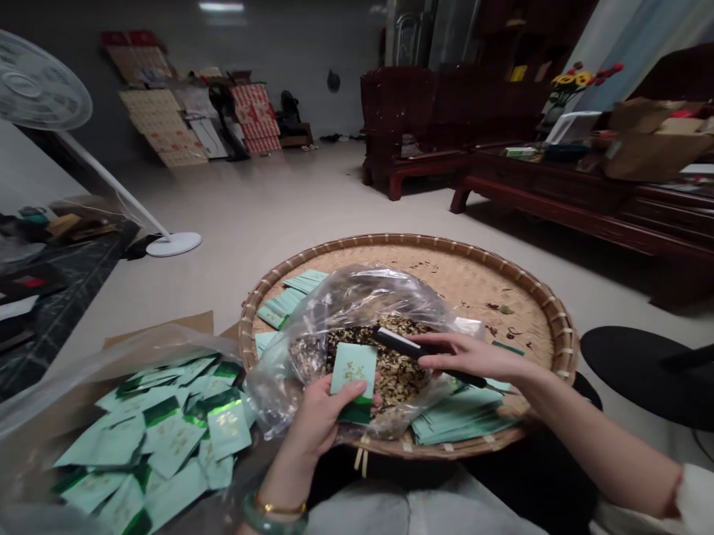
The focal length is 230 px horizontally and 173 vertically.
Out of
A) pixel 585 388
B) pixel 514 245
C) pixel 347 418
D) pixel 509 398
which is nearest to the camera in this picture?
pixel 347 418

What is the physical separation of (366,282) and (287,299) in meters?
0.215

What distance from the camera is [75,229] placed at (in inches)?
61.68

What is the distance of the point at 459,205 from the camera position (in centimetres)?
177.8

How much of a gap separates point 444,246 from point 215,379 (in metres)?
0.735

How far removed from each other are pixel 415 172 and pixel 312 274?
1.730 m

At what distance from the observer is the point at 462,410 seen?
1.145 feet

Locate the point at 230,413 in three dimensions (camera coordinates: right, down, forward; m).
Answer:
(-0.222, 0.342, 0.401)

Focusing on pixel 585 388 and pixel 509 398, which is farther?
pixel 585 388

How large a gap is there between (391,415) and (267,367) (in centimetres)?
21.1

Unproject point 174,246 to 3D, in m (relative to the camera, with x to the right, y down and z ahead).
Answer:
(-1.292, -0.195, 1.591)

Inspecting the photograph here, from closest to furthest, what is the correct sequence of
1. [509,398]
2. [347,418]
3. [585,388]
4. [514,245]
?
[347,418]
[509,398]
[585,388]
[514,245]

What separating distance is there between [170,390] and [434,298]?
595 millimetres

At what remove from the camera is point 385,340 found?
31.1 cm

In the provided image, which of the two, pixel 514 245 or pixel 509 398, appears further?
pixel 514 245

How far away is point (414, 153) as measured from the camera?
1834 mm

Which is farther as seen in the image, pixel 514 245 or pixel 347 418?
pixel 514 245

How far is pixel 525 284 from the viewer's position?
22.09 inches

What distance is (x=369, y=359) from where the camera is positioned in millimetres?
311

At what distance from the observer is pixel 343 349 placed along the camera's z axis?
12.52 inches

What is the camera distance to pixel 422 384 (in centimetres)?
38.9

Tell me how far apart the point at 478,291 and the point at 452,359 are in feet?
1.261

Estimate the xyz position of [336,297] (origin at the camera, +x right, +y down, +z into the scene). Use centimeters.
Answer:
(-4.5, 8.4, 49.4)
